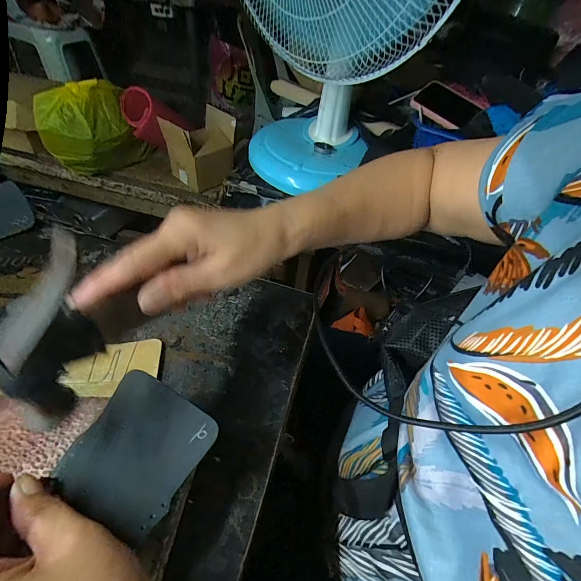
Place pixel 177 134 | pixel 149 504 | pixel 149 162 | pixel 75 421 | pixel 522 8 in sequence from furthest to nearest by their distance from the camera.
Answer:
pixel 149 162 → pixel 177 134 → pixel 522 8 → pixel 75 421 → pixel 149 504

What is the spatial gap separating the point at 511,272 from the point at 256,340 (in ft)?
0.731

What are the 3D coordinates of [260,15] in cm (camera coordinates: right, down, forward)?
(-5.3, -47.6, 58.2)

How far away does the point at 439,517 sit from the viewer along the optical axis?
23.3 cm

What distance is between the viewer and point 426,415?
0.872 ft

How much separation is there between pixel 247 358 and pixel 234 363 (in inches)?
0.50

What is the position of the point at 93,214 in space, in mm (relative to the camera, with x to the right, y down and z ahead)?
(-666, -255, 1134)

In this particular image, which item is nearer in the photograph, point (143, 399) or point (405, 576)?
point (143, 399)

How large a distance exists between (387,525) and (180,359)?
0.764ft

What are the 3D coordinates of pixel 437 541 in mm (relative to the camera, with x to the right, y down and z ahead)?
(97, 165, 221)

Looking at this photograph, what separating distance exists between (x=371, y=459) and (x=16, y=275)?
423mm

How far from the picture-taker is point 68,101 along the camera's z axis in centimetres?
83.8

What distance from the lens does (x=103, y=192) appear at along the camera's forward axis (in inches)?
40.86

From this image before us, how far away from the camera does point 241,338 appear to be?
0.336 metres

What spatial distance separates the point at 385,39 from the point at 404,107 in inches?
16.23

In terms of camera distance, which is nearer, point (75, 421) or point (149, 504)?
point (149, 504)

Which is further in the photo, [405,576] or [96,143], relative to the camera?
[96,143]

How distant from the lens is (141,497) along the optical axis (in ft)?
0.689

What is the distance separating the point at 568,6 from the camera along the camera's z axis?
58.8 centimetres

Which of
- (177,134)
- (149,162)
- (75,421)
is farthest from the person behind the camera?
(149,162)

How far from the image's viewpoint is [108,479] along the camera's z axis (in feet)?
0.707

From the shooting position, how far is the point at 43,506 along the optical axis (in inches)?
6.68

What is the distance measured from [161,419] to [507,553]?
0.222 m
